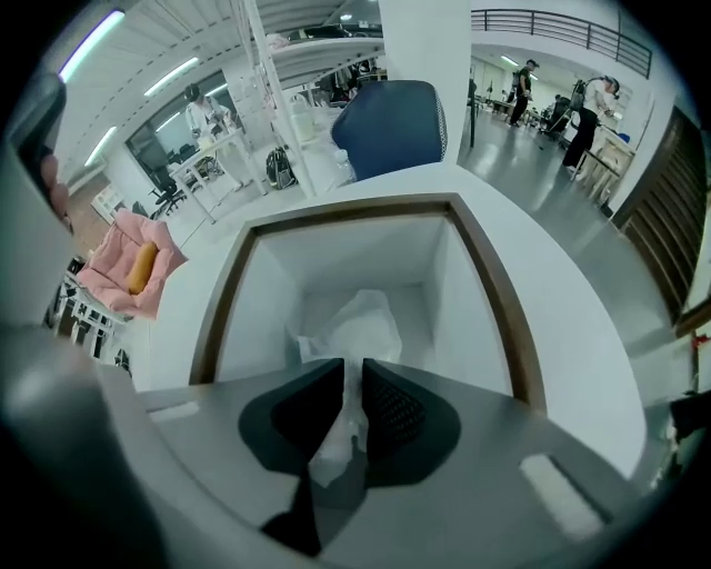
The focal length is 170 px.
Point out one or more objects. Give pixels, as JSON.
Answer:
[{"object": "open box", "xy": [356, 209]}, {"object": "table", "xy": [578, 333]}]

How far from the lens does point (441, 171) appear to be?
0.813 feet

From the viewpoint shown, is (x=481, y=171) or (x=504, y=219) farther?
(x=481, y=171)

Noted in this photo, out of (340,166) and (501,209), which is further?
(340,166)

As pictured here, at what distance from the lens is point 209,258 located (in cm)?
22.0

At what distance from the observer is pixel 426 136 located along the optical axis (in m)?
0.36

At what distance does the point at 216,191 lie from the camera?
2129mm

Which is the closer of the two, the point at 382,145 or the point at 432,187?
the point at 432,187

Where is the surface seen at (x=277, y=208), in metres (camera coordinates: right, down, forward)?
(-0.740, -0.655, 1.414)

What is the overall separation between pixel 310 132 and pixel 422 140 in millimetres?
530

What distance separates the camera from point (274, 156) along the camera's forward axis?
135.5 centimetres

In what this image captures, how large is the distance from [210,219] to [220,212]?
0.553 feet

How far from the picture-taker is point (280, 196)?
1.52m

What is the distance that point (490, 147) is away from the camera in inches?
47.53

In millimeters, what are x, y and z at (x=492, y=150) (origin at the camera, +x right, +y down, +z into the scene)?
(1375, -1296, 1165)

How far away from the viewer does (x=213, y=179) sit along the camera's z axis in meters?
2.59

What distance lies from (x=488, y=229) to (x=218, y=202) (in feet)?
9.26

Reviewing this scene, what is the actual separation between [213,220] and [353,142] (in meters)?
2.03
